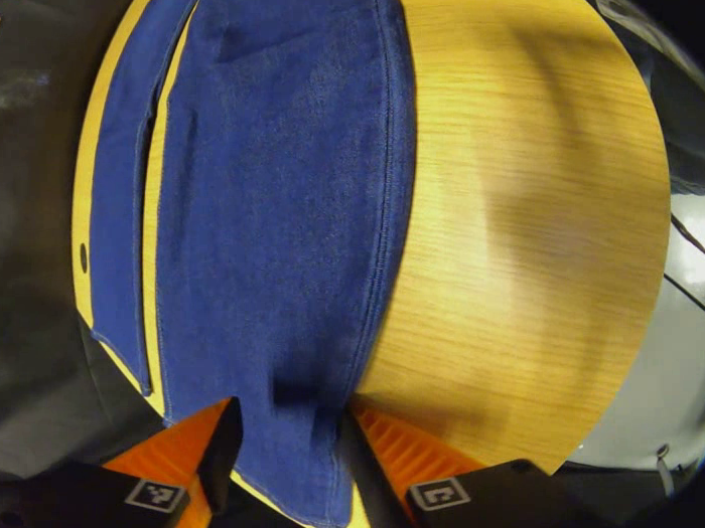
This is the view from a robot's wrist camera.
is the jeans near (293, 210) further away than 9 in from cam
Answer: No
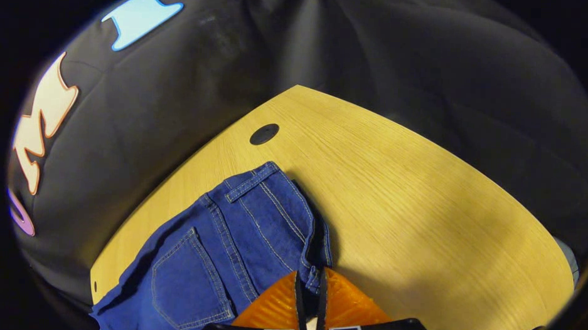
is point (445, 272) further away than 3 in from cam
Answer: Yes
